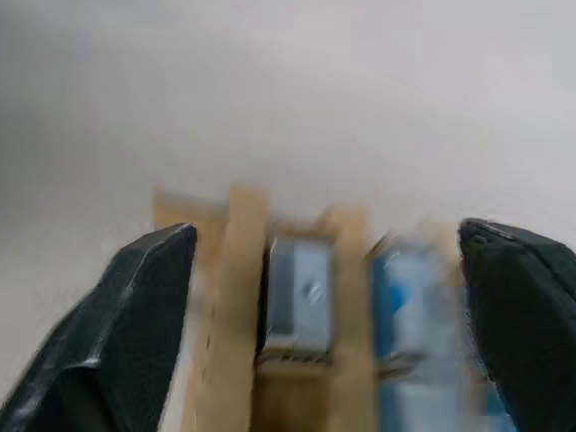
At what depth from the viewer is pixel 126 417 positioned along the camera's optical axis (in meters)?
0.063

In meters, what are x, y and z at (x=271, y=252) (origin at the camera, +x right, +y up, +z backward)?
(-0.006, -0.013, -0.149)

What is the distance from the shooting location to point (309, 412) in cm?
13.4

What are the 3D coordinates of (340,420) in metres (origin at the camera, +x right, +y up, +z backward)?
(0.018, -0.068, -0.134)

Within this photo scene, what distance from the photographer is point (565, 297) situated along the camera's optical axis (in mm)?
65

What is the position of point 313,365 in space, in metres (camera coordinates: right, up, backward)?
(0.009, -0.051, -0.138)

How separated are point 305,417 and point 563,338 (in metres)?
0.093

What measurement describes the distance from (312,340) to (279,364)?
1.4 cm

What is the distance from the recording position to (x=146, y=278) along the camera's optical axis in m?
0.071

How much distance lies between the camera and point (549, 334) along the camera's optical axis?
0.065m

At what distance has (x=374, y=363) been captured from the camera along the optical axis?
0.145 metres

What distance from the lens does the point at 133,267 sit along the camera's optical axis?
0.070 meters

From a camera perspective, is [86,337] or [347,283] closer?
[86,337]

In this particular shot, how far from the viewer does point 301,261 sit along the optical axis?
0.487 feet

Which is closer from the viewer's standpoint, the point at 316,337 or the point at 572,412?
the point at 572,412

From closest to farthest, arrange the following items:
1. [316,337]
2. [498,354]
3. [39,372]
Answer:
[39,372] < [498,354] < [316,337]

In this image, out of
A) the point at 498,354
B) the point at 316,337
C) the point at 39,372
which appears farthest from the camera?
the point at 316,337

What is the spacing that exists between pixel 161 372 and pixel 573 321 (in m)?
0.071

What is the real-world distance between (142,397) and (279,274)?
0.261 feet

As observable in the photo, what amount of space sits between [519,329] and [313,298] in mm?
78

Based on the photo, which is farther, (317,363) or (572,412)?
(317,363)

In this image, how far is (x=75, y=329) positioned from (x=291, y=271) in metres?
0.091

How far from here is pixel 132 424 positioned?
6.5cm
